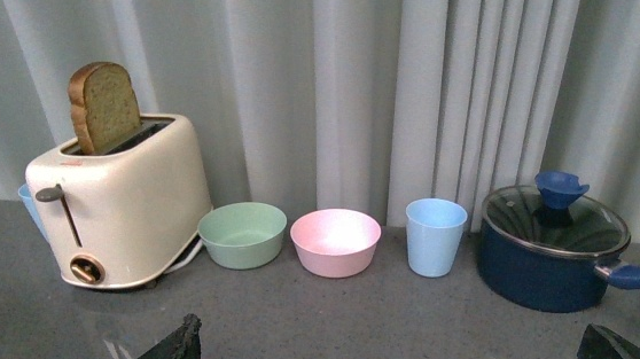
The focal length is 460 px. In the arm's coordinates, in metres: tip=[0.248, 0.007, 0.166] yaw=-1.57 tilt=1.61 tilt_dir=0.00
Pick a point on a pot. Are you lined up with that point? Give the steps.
Pot: pixel (553, 243)
Going straight down, the gripper lands: below the image
Offset right in the image ≈ 0.207 m
Offset up in the image ≈ 0.352 m
Image right, in the arm's axes = (cos(yaw), sin(yaw)) = (cos(-1.57), sin(-1.57)) = (0.001, -1.000)
Image up, in the arm's axes = (-sin(yaw), cos(yaw)) = (1.000, 0.001)
Move = offset right · image right + offset up · image up = 0.207 · (0.001, -1.000) + 0.352 · (1.000, 0.001) = (0.352, -0.207) m
Goal = tip + move = (0.248, 0.007) + (0.352, -0.207) = (0.600, -0.200) m
Distance to move = √(0.352² + (-0.207)²) = 0.408 m
Lined up (within 0.02 m)? 0.408 ≥ 0.02, so no
